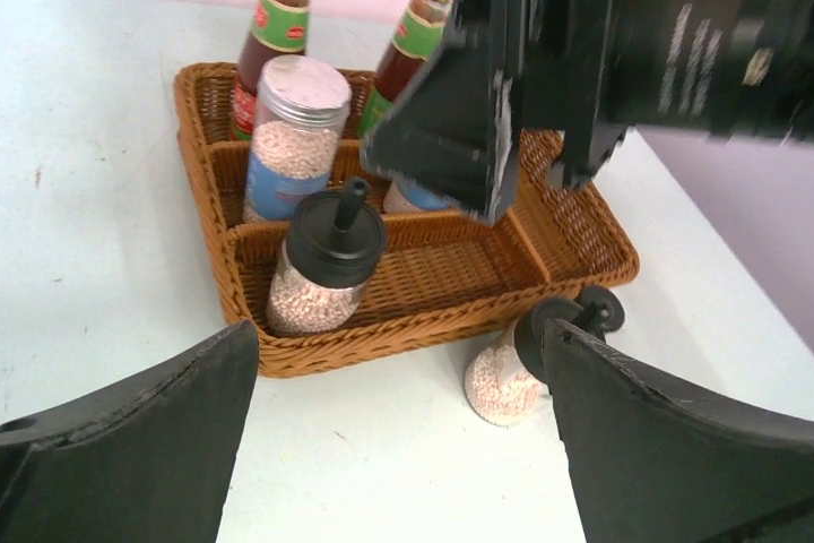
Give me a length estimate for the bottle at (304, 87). 11.5 centimeters
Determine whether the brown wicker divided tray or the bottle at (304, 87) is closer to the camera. the bottle
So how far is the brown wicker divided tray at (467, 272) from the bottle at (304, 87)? 24.1 centimeters
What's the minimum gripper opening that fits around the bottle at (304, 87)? 5.7 centimeters
